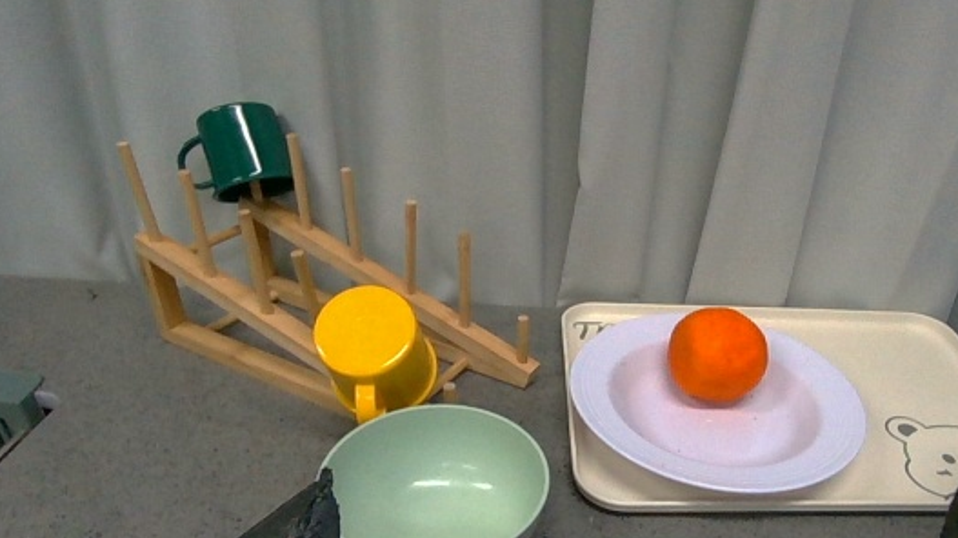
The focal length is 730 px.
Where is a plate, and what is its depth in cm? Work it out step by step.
Pixel: (793, 433)
Edge pixels: (571, 379), (864, 432)
Size in pixels = √((864 - 571)² + (432 - 379)²) = 298 px
Real size ≈ 22.8 cm
Depth = focal length × real size / size in pixels = 730 × 22.8 / 298 = 55.9 cm
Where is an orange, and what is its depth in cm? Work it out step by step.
Pixel: (717, 355)
Edge pixels: (668, 355), (768, 355)
Size in pixels = 768 - 668 = 100 px
Real size ≈ 7.8 cm
Depth = focal length × real size / size in pixels = 730 × 7.8 / 100 = 56.9 cm
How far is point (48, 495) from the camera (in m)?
0.483
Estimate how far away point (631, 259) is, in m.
0.704
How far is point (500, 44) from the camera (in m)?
0.589
